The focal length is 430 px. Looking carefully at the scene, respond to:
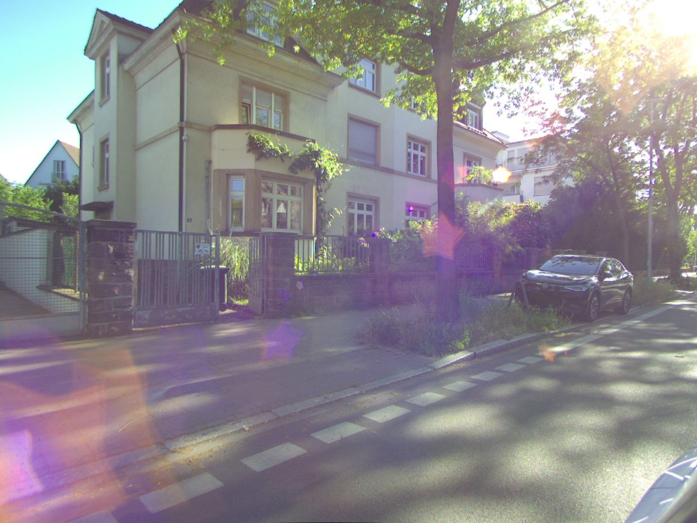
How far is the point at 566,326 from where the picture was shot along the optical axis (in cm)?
971

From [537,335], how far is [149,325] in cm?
736

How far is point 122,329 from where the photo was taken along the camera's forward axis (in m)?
6.98

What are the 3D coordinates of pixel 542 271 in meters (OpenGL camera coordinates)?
(5.07, -0.25, -11.59)

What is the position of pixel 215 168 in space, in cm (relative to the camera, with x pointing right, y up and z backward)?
(-413, 277, -1322)

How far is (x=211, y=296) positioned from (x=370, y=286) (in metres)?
4.42

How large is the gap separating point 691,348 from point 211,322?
839 centimetres

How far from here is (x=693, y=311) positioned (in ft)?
42.6

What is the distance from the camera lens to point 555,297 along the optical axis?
35.9 ft

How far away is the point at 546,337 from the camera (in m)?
8.69

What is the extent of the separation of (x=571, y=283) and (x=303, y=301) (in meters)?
6.59

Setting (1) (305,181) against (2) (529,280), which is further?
(1) (305,181)

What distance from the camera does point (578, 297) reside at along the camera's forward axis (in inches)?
421

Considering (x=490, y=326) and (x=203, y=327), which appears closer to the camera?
(x=203, y=327)

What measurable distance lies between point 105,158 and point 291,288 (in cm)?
1216

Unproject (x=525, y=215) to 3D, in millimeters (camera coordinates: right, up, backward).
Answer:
(9988, 2505, -24888)

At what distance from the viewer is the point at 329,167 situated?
51.3ft

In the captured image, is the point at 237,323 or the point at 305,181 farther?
the point at 305,181

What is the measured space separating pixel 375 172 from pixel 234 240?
8.11 metres

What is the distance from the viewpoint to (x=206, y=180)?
1337cm

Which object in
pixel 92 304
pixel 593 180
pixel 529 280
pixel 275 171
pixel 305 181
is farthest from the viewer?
pixel 593 180

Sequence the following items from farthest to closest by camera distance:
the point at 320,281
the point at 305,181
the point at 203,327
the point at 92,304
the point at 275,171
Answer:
the point at 305,181 → the point at 275,171 → the point at 320,281 → the point at 203,327 → the point at 92,304

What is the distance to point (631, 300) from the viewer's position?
13.0 m
